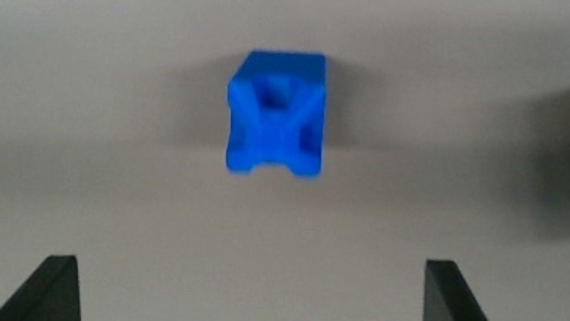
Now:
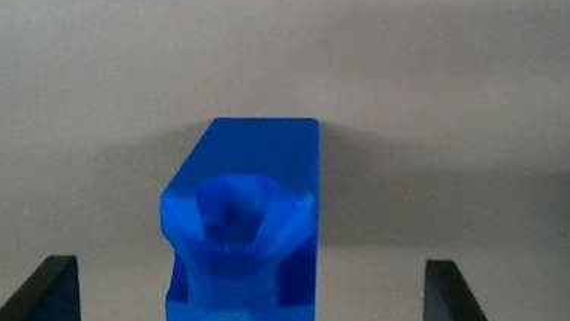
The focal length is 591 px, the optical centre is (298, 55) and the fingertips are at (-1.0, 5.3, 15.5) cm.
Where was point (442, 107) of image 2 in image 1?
[412, 51]
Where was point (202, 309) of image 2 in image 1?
[252, 154]
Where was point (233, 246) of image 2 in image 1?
[274, 115]
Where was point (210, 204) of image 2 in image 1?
[258, 91]
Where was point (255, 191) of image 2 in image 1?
[285, 88]
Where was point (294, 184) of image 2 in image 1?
[314, 79]
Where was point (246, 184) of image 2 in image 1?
[281, 82]
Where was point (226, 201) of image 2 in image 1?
[267, 93]
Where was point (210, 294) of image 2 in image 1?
[258, 145]
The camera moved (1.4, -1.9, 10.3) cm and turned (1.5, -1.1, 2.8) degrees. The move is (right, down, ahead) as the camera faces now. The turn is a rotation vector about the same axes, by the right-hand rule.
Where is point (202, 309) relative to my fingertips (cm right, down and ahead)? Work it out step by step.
In image 1: (252, 154)
Lens distortion: small
With the camera's turn undone = (252, 154) rotated by (-1.5, 1.1, -2.8) degrees = (268, 172)
Disparity in y = 172 − 309 = -137 px
Pixels from centre = 172 − 55 = 117 px
Depth = (focal length × move down − pixels from centre × move ahead) ÷ disparity = (591 × (-1.9) − 117 × 10.3) ÷ (-137) = (-1122.9 − 1205.1) ÷ (-137) = -2328 ÷ (-137) = 17.0 cm
Right of the camera = (x − centre x) × depth ÷ focal length = (202 − 298) × 17.0 ÷ 591 = -2.8 cm
Down from the camera = (y − centre y) × depth ÷ focal length = (309 − 55) × 17.0 ÷ 591 = 7.3 cm
From the fingertips = (right, down, depth) − fingertips = (-2.8, 7.3, 17.0) − (-1.0, 5.3, 15.5) = (-1.8, 2.0, 1.5) cm
Would closing now pinch that exact spot? no
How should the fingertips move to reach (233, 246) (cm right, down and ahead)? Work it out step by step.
In image 1: (274, 115)
Lens distortion: small
With the camera's turn undone = (274, 115) rotated by (-1.5, 1.1, -2.8) degrees = (289, 131)
Disparity in y = 131 − 246 = -115 px
Pixels from centre = 131 − 55 = 76 px
Depth = (focal length × move down − pixels from centre × move ahead) ÷ disparity = (591 × (-1.9) − 76 × 10.3) ÷ (-115) = (-1122.9 − 782.8) ÷ (-115) = -1905.7 ÷ (-115) = 16.6 cm
Right of the camera = (x − centre x) × depth ÷ focal length = (233 − 298) × 16.6 ÷ 591 = -1.8 cm
Down from the camera = (y − centre y) × depth ÷ focal length = (246 − 55) × 16.6 ÷ 591 = 5.4 cm
From the fingertips = (right, down, depth) − fingertips = (-1.8, 5.4, 16.6) − (-1.0, 5.3, 15.5) = (-0.8, 0.1, 1.1) cm
Would closing now pinch that exact spot? maybe
